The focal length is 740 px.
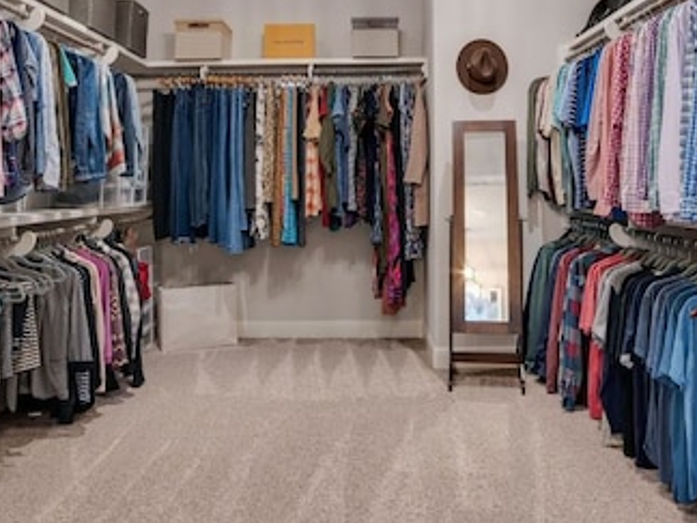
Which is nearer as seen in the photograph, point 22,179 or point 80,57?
point 22,179

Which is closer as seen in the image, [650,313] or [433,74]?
[650,313]

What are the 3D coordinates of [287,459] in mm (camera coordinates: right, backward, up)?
(-230, -2806, -748)

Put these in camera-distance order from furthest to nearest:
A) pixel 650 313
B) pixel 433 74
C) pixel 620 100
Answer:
pixel 433 74 → pixel 620 100 → pixel 650 313

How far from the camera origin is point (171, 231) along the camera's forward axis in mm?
4639

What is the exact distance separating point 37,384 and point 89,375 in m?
0.22

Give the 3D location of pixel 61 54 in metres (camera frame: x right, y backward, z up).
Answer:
(-1.23, -3.19, 0.89)

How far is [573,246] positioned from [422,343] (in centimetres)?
151

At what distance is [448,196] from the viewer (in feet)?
14.2

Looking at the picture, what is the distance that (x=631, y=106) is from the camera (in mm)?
2700

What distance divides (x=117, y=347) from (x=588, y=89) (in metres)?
2.48

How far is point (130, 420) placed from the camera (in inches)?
130

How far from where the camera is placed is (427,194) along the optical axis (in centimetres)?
444

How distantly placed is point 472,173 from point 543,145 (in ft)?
1.31

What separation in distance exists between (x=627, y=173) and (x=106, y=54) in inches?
108

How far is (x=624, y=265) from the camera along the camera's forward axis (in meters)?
2.92

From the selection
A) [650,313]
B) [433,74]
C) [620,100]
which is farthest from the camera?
[433,74]

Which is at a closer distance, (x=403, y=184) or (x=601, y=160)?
(x=601, y=160)

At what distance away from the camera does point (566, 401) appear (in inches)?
135

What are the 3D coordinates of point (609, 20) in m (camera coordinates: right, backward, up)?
(1.18, -3.32, 1.08)

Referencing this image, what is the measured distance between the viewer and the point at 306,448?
2920mm

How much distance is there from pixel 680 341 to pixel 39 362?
7.81ft

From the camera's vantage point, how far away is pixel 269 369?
13.9 feet
